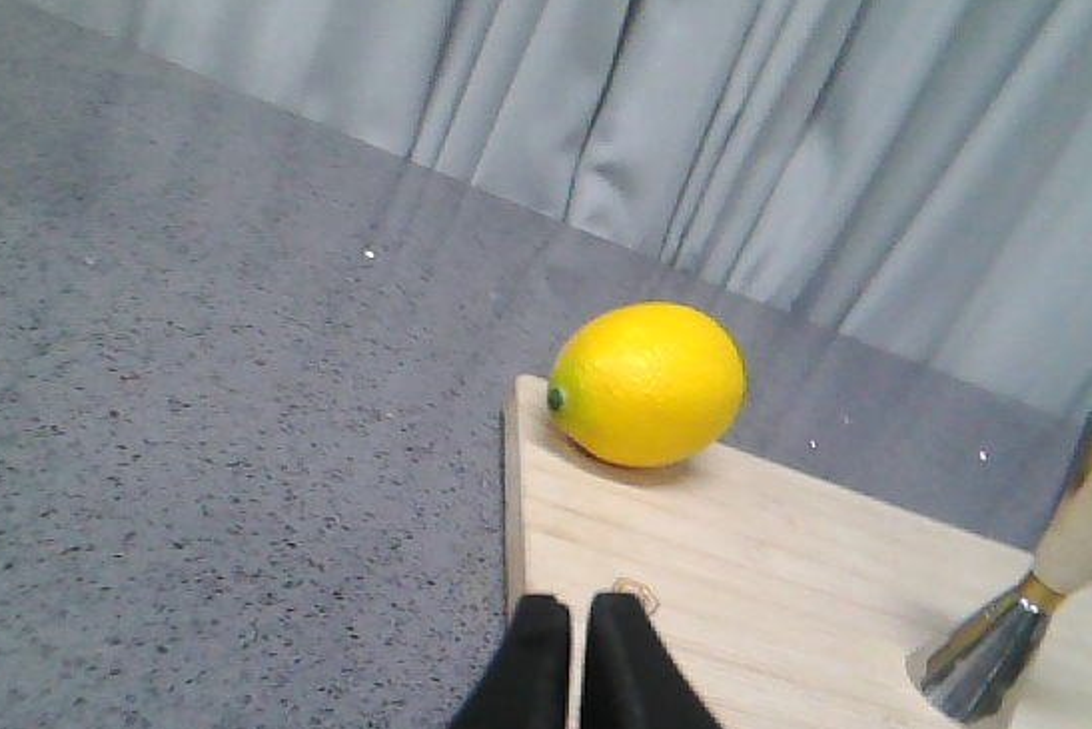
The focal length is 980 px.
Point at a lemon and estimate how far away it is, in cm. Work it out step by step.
Location: (645, 392)
Endpoints: (549, 384), (743, 384)
Apparent size = 743 - 549 = 194 px
Actual size ≈ 7.9 cm
Distance from the camera = focal length × actual size / apparent size = 980 × 7.9 / 194 = 39.9 cm
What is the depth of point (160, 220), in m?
0.454
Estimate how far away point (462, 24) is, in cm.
68.4
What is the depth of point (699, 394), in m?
0.378
